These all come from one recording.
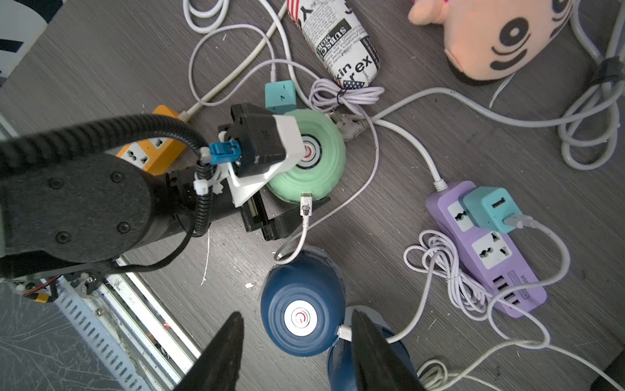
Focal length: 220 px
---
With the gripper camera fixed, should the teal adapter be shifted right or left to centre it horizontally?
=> Left.
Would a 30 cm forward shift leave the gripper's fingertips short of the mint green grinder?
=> No.
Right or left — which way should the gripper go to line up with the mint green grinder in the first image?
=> Right.
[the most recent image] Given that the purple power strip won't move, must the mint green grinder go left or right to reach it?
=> Right.
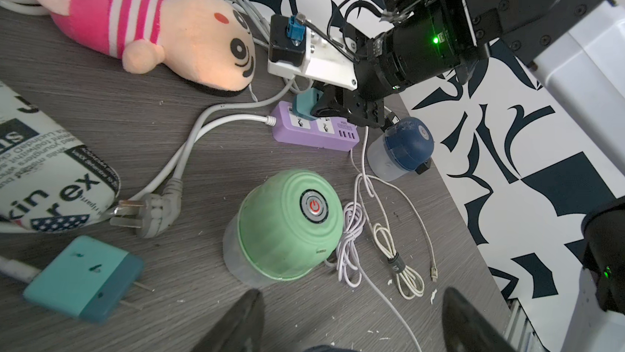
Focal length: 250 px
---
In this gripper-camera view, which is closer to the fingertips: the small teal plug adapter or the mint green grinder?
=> The mint green grinder.
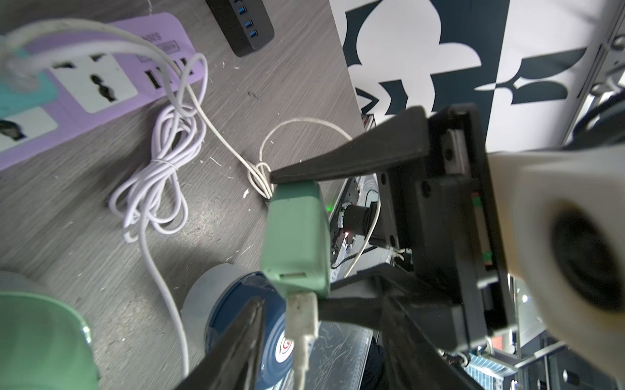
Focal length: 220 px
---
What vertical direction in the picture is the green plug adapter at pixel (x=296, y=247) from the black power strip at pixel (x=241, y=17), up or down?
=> Down.
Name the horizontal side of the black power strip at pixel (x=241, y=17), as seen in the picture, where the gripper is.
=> Right.
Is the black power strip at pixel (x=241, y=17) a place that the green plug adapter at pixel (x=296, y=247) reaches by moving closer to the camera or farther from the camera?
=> Farther.
